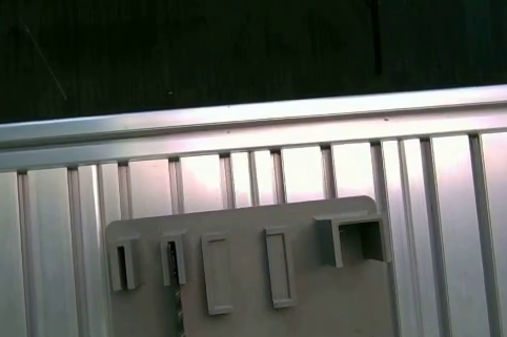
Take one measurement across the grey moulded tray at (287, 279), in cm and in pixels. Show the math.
Physical size: about 20.9 cm
Edges: (116, 334), (391, 306)
Apparent size = sqrt((391 - 116)^2 + (334 - 306)^2) = 276 px
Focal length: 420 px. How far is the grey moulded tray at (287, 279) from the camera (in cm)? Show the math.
Distance from the camera = focal length * physical size / apparent size = 420 * 20.9 / 276 = 31.8 cm
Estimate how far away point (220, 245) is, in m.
0.307
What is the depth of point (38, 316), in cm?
31.8
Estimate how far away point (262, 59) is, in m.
1.124
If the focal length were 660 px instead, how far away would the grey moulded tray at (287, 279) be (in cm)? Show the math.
Distance from the camera = focal length * physical size / apparent size = 660 * 20.9 / 276 = 50.0 cm
